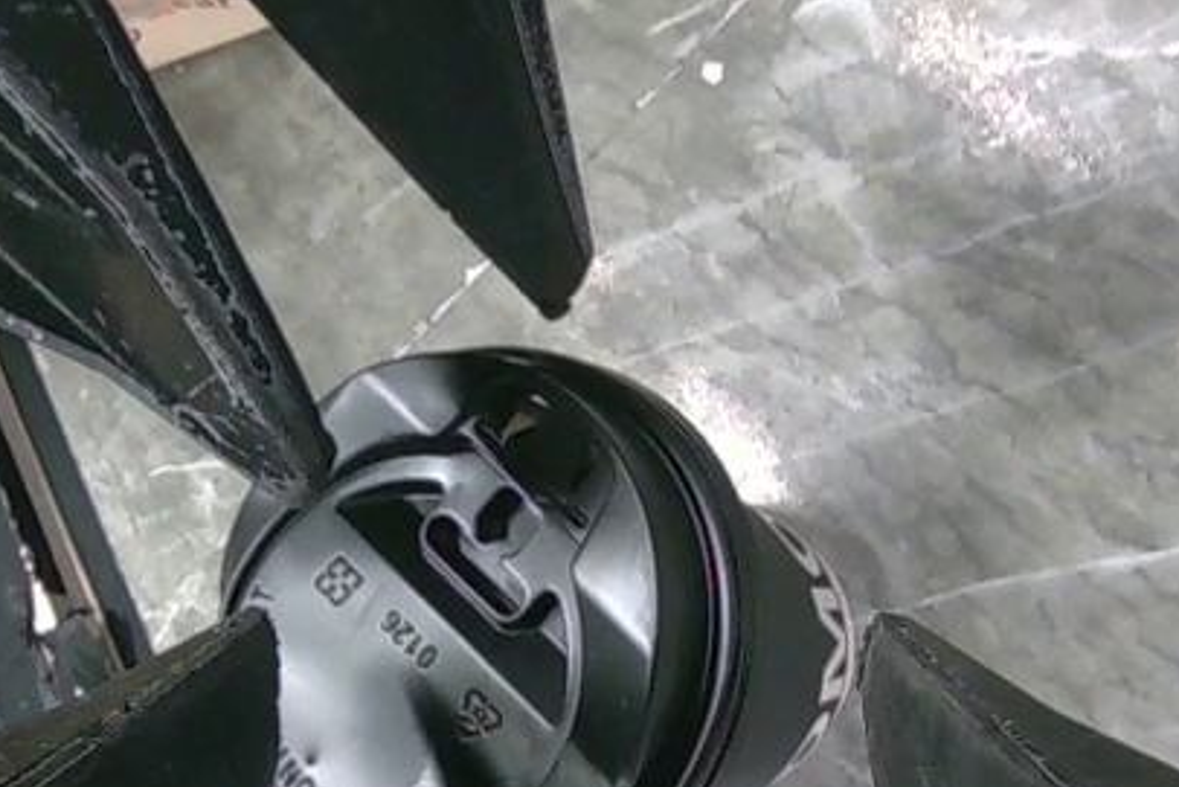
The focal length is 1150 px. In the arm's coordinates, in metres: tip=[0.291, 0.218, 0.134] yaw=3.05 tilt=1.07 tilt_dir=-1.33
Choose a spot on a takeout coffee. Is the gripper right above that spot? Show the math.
Takeout coffee: pixel (503, 651)
Going straight down, the gripper lands at: (576, 640)
Error right in the image ≈ -0.013 m
Error up in the image ≈ -0.001 m
Image right, in the arm's axes = (cos(yaw), sin(yaw)) = (cos(3.05), sin(3.05)) = (-0.996, 0.091)
Image up, in the arm's axes = (-sin(yaw), cos(yaw)) = (-0.091, -0.996)
Move = error right × image right + error up × image up = -0.013 × (-0.996, 0.091) + (-0.001) × (-0.091, -0.996) = (0.013, 0.000) m
New position = tip + move = (0.291, 0.218) + (0.013, 0.000) = (0.304, 0.218) m
Length of the move = √(0.013² + 0.000²) = 0.013 m
Lined up (within 0.02 m)? 0.013 < 0.02, so yes
